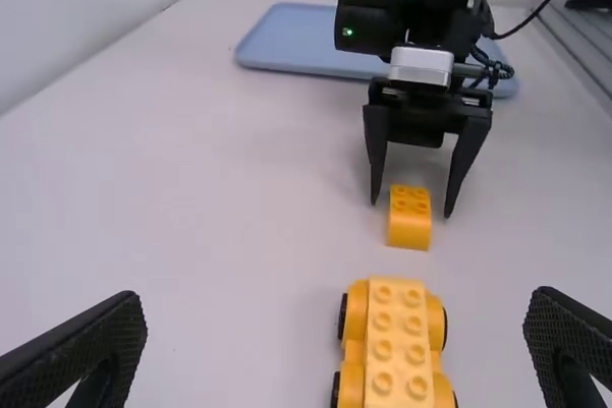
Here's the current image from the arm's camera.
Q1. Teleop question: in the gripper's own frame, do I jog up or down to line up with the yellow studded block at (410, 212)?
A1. down

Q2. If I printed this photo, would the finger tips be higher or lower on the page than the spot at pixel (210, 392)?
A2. higher

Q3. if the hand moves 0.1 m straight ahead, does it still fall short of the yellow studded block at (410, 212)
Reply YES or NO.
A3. YES

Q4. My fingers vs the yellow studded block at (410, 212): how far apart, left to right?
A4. right 5.7 cm

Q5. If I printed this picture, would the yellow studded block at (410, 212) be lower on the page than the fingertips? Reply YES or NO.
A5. NO

